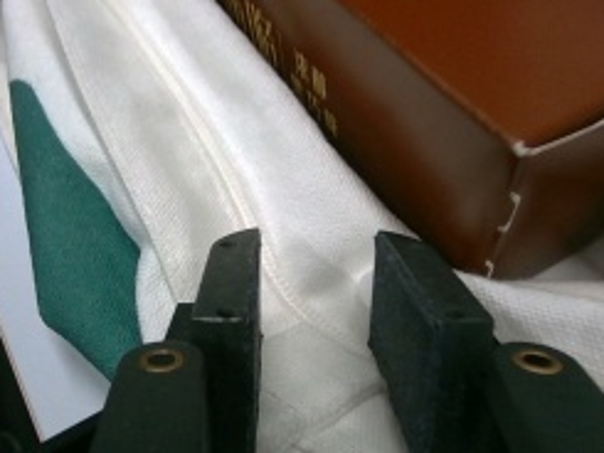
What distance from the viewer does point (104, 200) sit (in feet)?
0.438

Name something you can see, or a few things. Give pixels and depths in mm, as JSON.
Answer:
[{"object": "white cloth", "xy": [159, 131], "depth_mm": 132}]

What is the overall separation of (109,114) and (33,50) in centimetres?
3.9

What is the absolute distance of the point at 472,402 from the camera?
0.074 m

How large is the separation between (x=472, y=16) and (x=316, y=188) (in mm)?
45

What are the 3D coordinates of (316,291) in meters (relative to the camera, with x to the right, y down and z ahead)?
(0.003, 0.012, 0.098)

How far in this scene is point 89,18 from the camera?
15.1 cm

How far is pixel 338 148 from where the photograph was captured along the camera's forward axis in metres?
0.132

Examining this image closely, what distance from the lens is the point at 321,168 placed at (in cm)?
10.7

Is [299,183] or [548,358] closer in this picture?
[548,358]

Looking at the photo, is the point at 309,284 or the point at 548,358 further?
the point at 309,284

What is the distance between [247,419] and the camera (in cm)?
7.5

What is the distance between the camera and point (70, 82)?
14.3 centimetres

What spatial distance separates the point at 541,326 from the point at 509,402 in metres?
0.025

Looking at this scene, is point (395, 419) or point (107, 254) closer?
point (395, 419)

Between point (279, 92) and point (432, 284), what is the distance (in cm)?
6.5

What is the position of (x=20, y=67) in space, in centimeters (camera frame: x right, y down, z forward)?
(-8.0, -4.5, 14.9)

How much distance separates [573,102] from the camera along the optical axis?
9.2 cm
